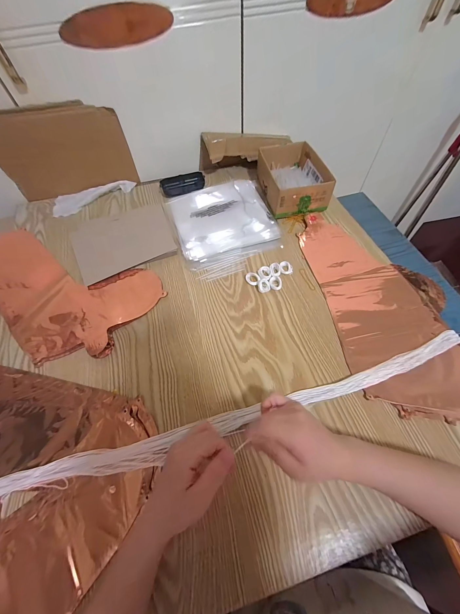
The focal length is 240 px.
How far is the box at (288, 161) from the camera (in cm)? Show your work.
Endpoints: (258, 180), (336, 180)
Actual size ≈ 18.3 cm
Size in the image = 336 − 258 = 78 px
Distance = focal length × actual size ÷ size in the image = 240 × 18.3 ÷ 78 = 56.3 cm
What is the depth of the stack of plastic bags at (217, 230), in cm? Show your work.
Endpoints: (179, 244), (270, 212)
Actual size ≈ 21.3 cm
Size in the image = √((270 − 179)² + (244 − 212)²) = 96 px
Distance = focal length × actual size ÷ size in the image = 240 × 21.3 ÷ 96 = 53.2 cm
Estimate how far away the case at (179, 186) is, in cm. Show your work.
Endpoints: (161, 189), (204, 179)
Actual size ≈ 11.2 cm
Size in the image = √((204 − 161)² + (189 − 179)²) = 44 px
Distance = focal length × actual size ÷ size in the image = 240 × 11.2 ÷ 44 = 61.1 cm
